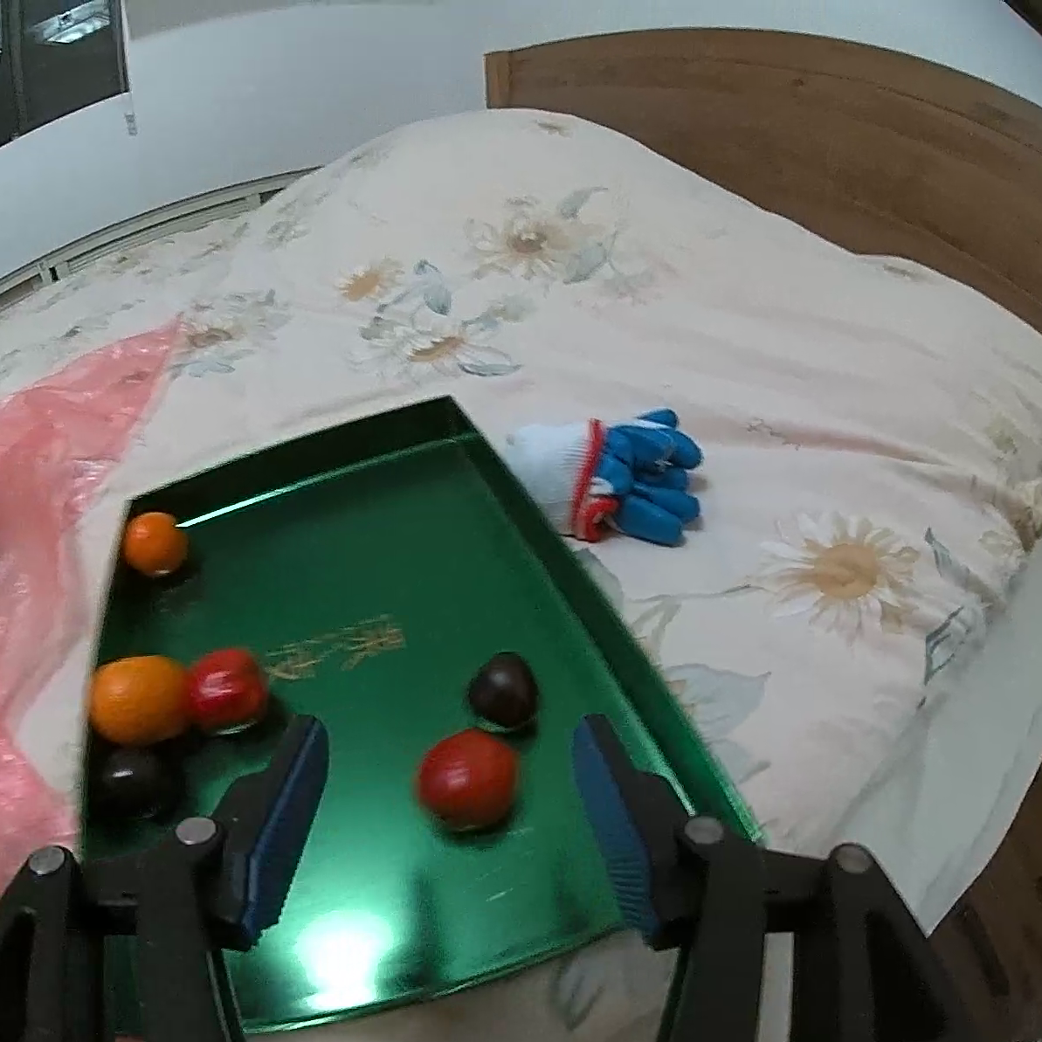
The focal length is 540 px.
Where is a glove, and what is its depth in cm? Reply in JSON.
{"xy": [593, 474], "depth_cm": 26.1}
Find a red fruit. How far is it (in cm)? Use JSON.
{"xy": [466, 778], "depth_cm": 15.9}
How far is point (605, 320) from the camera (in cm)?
41.5
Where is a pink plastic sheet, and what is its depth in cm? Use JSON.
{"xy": [30, 458], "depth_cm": 29.2}
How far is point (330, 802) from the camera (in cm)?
18.6
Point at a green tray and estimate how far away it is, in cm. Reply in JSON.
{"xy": [375, 554], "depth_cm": 27.6}
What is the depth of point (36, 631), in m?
0.229
